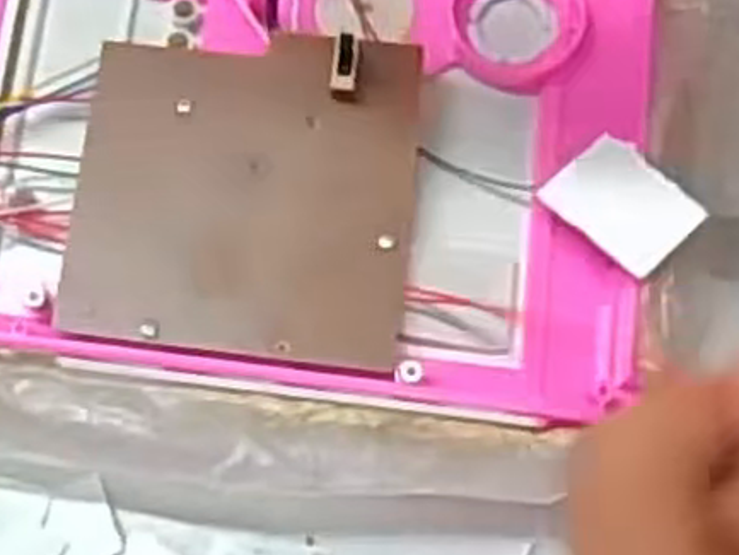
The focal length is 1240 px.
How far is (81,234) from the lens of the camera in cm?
26.5

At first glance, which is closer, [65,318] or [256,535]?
[65,318]

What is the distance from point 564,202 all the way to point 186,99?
8.5cm

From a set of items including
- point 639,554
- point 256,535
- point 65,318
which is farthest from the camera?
point 256,535

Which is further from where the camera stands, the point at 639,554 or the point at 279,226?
the point at 279,226

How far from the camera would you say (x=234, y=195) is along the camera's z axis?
0.893 ft

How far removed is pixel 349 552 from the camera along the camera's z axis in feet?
0.953

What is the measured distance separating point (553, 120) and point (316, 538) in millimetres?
111

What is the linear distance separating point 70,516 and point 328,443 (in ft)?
0.227

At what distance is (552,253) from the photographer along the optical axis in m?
0.281

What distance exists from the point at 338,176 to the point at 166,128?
4.0 cm

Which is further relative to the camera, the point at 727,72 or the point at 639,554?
the point at 727,72

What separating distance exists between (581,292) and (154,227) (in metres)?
0.094

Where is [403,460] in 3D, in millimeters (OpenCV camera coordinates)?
(7, 38, 262)

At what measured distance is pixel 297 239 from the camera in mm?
271

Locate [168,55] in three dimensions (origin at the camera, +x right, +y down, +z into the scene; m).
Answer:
(-0.045, -0.050, 0.277)

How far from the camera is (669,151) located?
0.283 metres

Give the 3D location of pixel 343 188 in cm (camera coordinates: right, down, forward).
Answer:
(-0.6, -2.0, 27.5)

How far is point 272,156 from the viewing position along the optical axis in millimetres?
275

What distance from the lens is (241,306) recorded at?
0.872ft

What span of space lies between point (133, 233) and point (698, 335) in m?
0.138

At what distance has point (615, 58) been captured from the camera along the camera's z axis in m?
0.291

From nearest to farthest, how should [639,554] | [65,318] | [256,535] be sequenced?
[639,554] < [65,318] < [256,535]
